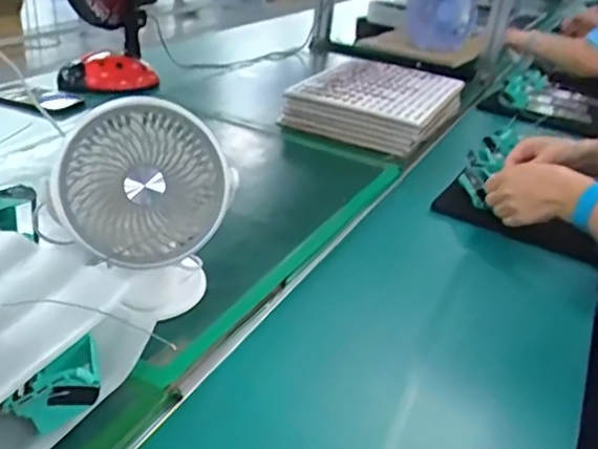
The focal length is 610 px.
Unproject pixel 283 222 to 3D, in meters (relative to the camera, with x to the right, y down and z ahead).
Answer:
(-0.020, -0.002, 0.818)

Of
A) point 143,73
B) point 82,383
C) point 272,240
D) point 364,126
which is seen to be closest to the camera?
point 82,383

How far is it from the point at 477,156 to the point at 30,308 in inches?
29.21

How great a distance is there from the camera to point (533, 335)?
2.809ft

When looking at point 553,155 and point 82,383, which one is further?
point 553,155

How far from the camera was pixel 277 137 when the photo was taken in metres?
1.062

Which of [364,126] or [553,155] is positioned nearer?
[553,155]

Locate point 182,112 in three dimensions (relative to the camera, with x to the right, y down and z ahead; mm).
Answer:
(-95, -91, 497)

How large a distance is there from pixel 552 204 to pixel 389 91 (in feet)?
1.363

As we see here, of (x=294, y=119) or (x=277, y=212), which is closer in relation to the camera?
(x=277, y=212)

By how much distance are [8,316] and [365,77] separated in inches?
34.29

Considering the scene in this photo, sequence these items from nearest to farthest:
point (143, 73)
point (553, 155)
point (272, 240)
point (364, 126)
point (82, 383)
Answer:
point (82, 383), point (272, 240), point (553, 155), point (364, 126), point (143, 73)

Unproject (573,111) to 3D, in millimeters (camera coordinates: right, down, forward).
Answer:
(634, -261, 1418)

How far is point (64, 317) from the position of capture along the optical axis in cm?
42.5

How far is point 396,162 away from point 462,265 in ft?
0.757

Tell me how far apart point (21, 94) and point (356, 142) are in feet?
2.268

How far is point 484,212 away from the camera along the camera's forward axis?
85.0 cm

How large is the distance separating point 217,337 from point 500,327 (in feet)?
1.593

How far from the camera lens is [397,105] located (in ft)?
3.367

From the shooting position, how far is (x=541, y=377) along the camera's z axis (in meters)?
0.894

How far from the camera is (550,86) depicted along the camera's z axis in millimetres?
1519

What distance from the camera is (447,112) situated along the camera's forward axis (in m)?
1.153

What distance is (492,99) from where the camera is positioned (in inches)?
55.70
